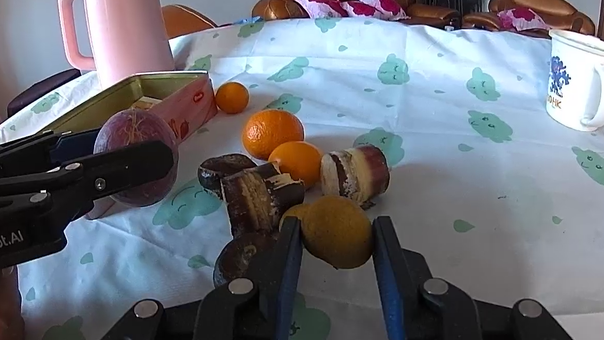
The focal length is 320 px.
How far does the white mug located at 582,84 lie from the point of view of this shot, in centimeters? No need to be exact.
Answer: 25 cm.
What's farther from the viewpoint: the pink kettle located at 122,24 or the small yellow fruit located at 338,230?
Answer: The pink kettle.
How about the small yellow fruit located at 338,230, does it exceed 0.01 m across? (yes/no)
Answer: Yes.
